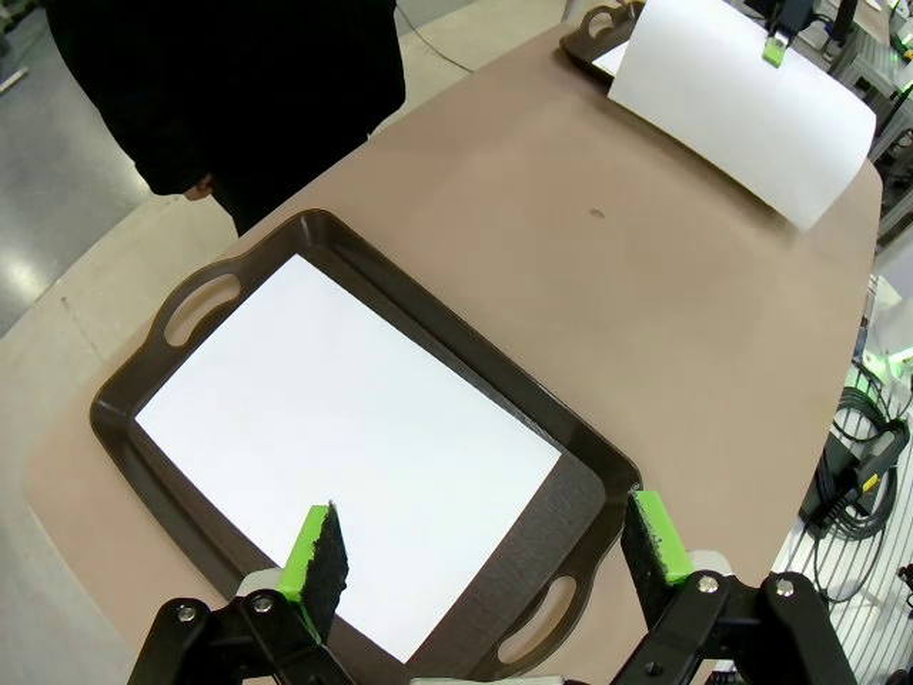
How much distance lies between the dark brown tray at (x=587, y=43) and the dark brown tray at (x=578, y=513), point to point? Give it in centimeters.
Looks like 64.2cm.
